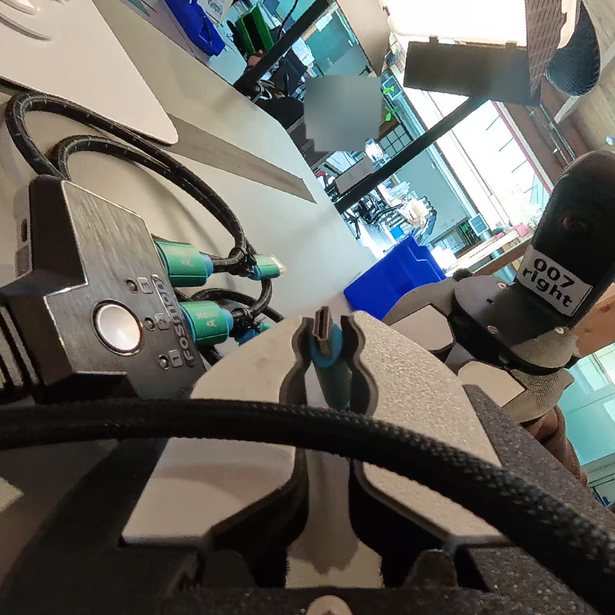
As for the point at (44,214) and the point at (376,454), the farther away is the point at (44,214).
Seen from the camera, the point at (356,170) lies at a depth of 314.1 cm.
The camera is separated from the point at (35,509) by 11.1 cm.
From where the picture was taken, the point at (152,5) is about 203.5 cm away.
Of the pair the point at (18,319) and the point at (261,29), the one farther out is the point at (261,29).
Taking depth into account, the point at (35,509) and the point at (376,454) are 10.4 cm apart.
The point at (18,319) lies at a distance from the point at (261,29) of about 430.7 cm.
